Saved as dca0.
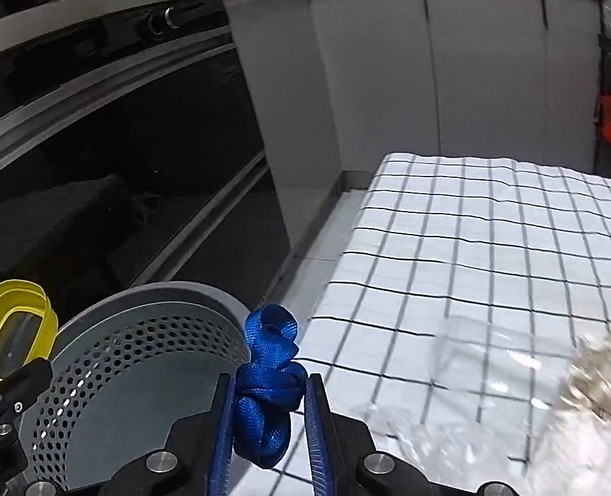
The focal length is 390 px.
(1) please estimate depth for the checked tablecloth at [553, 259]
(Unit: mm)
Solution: 347
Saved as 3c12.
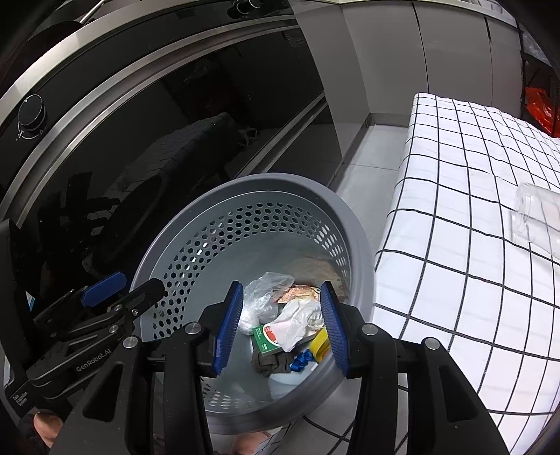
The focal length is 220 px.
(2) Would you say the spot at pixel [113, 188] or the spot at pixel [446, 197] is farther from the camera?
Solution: spot at pixel [113, 188]
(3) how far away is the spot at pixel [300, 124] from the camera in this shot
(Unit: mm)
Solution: 530
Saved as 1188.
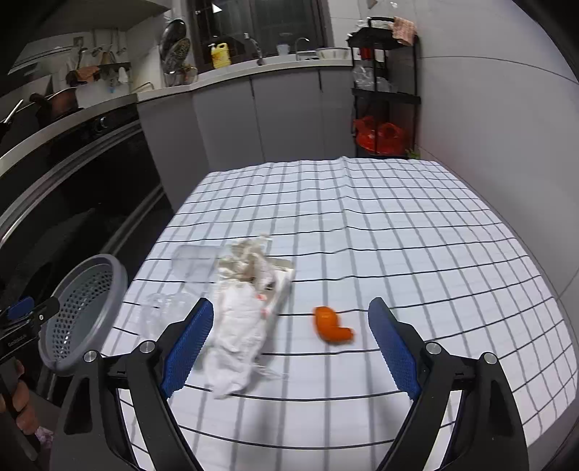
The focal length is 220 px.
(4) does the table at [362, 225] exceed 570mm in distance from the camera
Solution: no
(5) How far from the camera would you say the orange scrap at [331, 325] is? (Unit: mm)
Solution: 201
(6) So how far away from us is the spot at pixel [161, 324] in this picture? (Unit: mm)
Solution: 206
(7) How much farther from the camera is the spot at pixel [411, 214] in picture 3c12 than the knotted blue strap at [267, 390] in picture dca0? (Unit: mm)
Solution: 59
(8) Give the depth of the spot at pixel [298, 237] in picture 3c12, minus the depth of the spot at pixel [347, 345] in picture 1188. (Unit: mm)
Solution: 90
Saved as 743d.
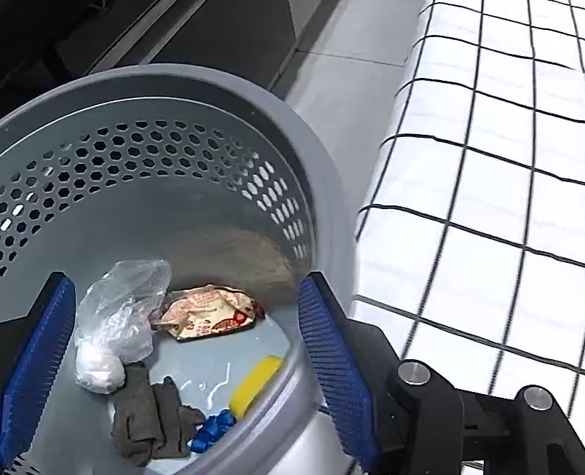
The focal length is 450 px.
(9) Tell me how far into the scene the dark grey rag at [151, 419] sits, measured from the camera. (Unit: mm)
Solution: 355
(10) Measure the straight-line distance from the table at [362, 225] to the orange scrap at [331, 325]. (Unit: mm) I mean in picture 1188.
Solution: 191
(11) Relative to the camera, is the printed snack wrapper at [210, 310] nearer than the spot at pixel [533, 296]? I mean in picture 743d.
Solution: no
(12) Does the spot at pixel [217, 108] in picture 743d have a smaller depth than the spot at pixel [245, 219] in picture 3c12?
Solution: yes
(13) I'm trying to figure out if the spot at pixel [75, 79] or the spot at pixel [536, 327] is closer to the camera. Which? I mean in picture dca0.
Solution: spot at pixel [536, 327]
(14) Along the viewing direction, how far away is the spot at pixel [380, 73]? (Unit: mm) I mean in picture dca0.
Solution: 1140
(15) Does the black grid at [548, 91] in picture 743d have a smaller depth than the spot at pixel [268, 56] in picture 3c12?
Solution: yes
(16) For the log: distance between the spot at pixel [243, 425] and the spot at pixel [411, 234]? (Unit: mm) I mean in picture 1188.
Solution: 333
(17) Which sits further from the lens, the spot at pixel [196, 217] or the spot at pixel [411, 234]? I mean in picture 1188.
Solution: spot at pixel [196, 217]
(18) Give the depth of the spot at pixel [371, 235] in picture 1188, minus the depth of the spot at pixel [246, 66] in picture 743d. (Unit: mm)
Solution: -366
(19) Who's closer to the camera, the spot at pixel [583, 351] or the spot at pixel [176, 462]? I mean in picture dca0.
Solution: spot at pixel [176, 462]
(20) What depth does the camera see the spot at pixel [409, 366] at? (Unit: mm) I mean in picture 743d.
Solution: 86
